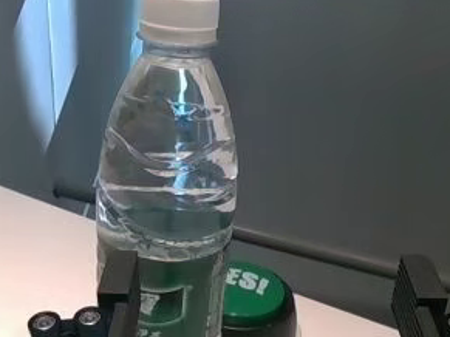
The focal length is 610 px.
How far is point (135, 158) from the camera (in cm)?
22.4
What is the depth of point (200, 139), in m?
0.228
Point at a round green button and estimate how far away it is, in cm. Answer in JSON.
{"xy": [252, 289], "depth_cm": 38.6}
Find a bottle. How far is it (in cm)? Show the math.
Location: (167, 173)
Endpoints: (96, 194), (235, 201)
Size in pixels = sqrt((235 - 96)^2 + (201 - 194)^2) = 139 px
Actual size ≈ 5.6 cm
Depth = focal length * actual size / size in pixels = 610 * 5.6 / 139 = 24.6 cm
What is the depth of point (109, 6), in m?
0.875
